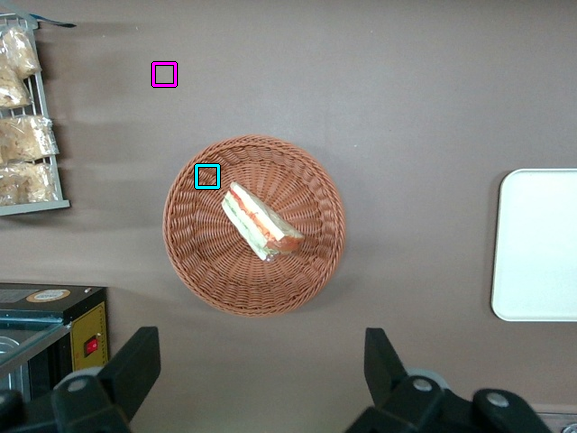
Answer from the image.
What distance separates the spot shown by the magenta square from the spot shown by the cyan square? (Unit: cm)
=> Estimated: 18.8 centimetres.
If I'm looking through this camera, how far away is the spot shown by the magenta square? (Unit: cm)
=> It's 58.3 centimetres away.
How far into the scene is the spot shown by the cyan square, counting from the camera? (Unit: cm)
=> Maybe 58.1 centimetres.
